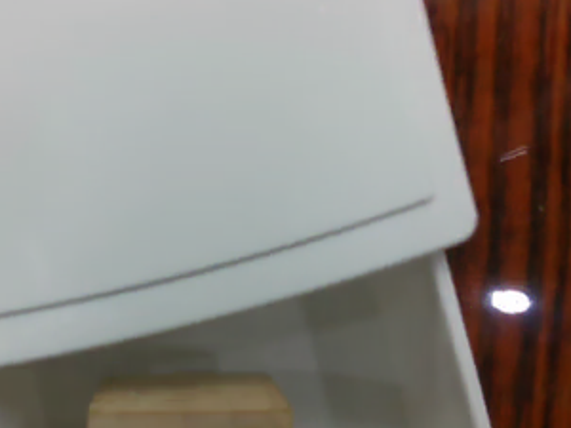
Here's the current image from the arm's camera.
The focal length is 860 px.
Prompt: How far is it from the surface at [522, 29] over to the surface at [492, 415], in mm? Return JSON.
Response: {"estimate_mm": 217}

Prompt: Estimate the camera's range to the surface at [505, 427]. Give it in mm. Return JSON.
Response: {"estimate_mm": 491}

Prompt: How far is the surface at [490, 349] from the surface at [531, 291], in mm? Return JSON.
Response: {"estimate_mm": 39}

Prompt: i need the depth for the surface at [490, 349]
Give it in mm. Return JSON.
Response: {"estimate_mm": 492}

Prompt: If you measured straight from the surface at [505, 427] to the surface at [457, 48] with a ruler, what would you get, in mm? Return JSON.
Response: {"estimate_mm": 213}

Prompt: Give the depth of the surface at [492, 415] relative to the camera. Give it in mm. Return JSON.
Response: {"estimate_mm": 491}

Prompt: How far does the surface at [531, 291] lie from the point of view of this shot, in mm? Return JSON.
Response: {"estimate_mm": 494}

